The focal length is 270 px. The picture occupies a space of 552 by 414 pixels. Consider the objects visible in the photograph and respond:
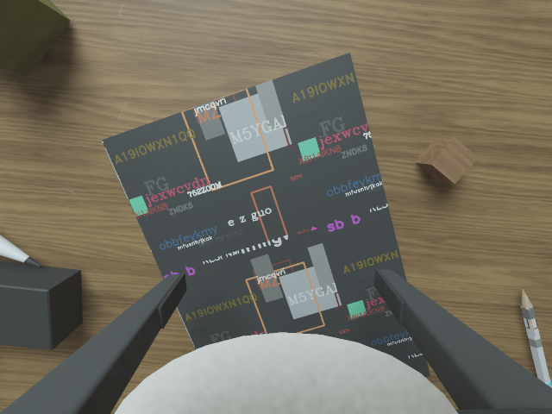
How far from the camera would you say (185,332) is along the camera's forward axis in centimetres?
19.8

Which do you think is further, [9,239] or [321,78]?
[9,239]

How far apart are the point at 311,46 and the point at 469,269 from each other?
0.179m

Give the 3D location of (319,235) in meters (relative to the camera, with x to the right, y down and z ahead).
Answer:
(0.027, 0.018, 0.172)

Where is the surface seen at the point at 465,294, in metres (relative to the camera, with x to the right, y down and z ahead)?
(0.133, 0.061, 0.192)

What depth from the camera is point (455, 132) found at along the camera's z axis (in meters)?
0.169

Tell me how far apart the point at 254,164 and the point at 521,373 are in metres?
0.138

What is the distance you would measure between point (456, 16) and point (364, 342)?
20.8 centimetres

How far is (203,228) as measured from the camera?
0.171 metres

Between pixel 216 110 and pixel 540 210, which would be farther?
pixel 540 210

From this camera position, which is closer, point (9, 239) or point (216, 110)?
point (216, 110)

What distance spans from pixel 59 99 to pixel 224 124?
0.102 meters

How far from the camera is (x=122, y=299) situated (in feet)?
0.632

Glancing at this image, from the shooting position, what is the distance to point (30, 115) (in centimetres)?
16.7

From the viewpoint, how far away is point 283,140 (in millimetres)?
160

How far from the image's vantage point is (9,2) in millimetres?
125

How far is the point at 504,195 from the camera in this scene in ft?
0.583
